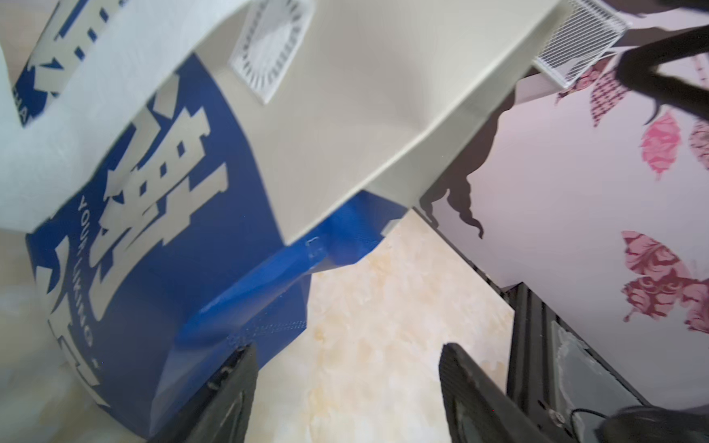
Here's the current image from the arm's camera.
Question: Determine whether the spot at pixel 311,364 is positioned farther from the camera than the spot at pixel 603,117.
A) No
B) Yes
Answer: A)

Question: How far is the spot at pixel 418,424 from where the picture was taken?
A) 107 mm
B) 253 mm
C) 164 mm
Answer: B)

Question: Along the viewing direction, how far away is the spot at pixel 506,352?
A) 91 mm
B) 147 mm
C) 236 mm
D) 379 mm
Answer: D)

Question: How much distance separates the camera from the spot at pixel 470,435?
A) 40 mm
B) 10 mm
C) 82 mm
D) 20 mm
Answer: C)

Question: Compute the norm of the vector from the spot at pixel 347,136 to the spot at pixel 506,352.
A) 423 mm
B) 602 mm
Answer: A)

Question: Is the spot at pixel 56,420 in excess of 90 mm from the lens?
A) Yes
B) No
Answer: A)

